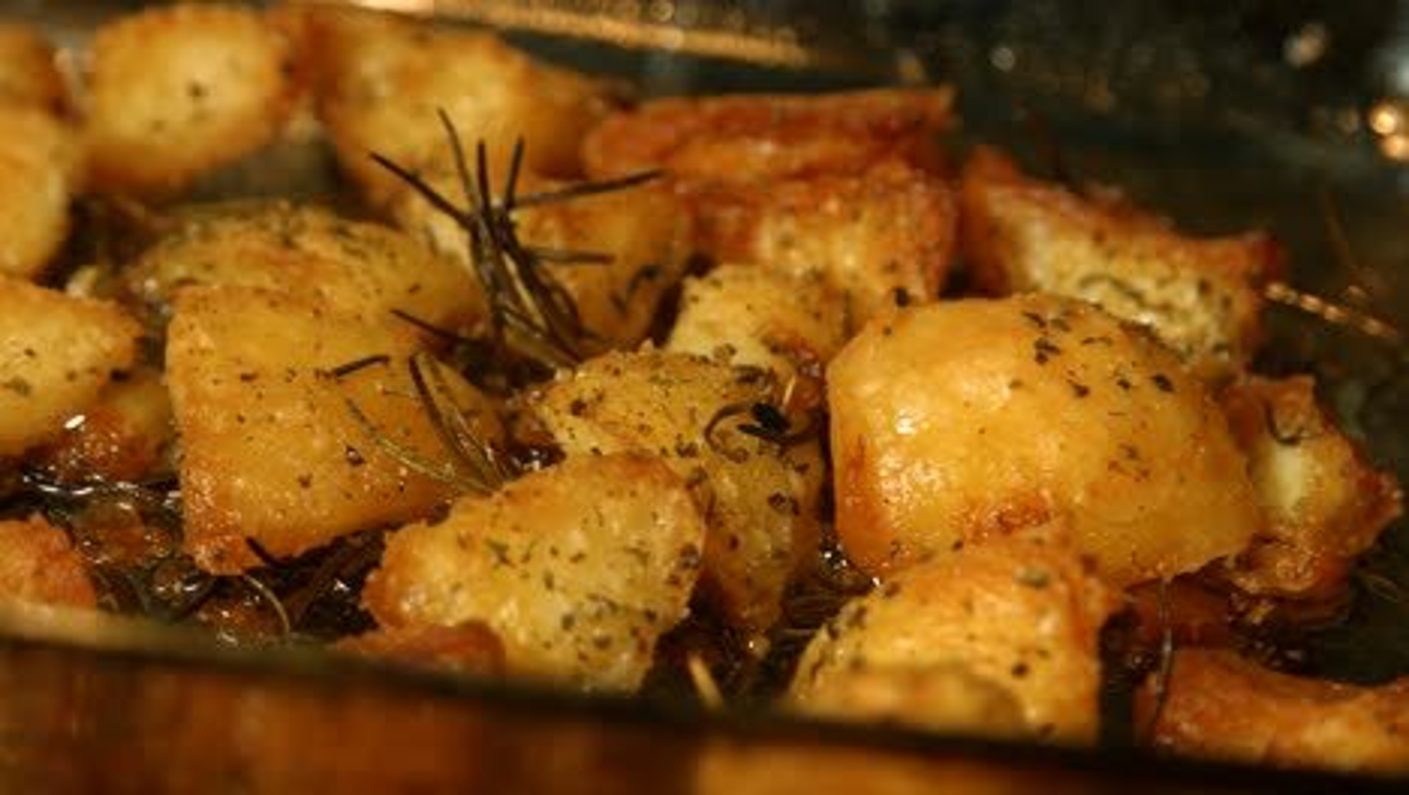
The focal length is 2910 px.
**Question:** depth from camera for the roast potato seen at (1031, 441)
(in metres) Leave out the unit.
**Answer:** 0.373

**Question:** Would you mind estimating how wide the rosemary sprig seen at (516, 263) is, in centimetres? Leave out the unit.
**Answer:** 3.0

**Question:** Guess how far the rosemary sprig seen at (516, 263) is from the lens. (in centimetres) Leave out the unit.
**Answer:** 41.6

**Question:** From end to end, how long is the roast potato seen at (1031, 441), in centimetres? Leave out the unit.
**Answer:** 5.4

